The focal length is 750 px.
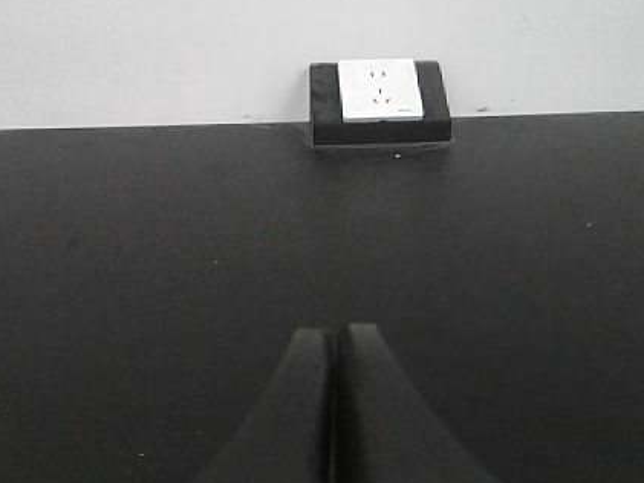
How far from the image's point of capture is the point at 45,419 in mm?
407

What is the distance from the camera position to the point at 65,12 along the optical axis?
801 millimetres

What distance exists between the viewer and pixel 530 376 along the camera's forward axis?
428 millimetres

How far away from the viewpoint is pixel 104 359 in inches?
17.77

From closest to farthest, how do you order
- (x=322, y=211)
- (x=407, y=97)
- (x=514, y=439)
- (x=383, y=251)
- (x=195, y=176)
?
(x=514, y=439)
(x=383, y=251)
(x=322, y=211)
(x=195, y=176)
(x=407, y=97)

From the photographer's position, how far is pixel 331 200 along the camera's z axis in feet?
2.157

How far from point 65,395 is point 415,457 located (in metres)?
0.379

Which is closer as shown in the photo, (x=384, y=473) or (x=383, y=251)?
(x=384, y=473)

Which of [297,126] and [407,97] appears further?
[297,126]

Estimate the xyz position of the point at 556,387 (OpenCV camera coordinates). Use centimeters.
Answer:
(12.8, 7.9, 41.9)

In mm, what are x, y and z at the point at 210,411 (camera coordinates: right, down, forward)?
(-59, 89, 407)

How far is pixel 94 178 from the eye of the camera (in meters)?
0.716

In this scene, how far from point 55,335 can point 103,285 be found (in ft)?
0.208

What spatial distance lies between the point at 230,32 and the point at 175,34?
0.060 m

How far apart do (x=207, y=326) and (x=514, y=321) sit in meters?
0.194

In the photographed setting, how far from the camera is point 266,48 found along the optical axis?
0.830 metres

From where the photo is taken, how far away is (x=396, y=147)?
0.780 m

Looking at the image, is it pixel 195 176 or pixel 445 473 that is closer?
pixel 445 473

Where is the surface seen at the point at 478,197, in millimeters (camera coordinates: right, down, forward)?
(137, -38, 659)

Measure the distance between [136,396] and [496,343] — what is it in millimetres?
210

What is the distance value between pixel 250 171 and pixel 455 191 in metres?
0.196

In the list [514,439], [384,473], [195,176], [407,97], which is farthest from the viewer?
[407,97]

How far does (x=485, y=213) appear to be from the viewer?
62.9 cm
